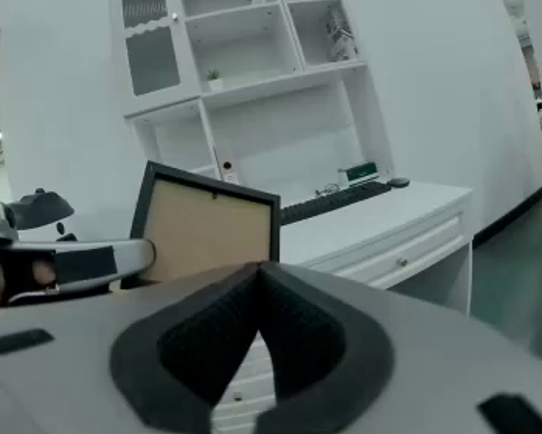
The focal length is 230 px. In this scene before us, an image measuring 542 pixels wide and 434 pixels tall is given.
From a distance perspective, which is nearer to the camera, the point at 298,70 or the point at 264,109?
the point at 298,70

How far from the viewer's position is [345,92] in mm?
1070

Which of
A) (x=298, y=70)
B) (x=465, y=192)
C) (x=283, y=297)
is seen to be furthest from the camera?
(x=298, y=70)

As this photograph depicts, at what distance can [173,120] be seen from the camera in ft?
2.975

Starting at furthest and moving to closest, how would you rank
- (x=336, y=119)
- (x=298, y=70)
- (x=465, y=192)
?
(x=336, y=119), (x=298, y=70), (x=465, y=192)

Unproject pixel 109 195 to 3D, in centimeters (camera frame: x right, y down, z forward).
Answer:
(-81.0, -7.0, 104.4)

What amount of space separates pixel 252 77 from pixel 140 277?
1.055 metres

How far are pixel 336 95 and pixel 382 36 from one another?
0.465m

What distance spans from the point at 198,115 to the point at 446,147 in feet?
4.665

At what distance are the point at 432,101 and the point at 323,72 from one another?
813 mm

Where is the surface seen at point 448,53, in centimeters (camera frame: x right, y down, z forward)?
(116.7, -94.6, 105.0)

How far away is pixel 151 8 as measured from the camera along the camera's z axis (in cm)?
60.2

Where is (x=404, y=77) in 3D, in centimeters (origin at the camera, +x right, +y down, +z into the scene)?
(76.6, -72.9, 104.9)

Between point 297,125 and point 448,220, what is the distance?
76.8 cm

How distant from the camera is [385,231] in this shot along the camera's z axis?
0.557 metres

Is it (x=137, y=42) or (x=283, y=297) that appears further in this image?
(x=137, y=42)

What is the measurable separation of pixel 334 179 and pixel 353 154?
0.167m

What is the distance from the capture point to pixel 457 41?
1.038 metres

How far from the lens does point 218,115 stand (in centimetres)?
100.3

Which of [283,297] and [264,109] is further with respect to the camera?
[264,109]

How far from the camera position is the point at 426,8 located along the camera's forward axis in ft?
3.124

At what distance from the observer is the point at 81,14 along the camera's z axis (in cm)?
74.4

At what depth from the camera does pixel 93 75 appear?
0.865 meters
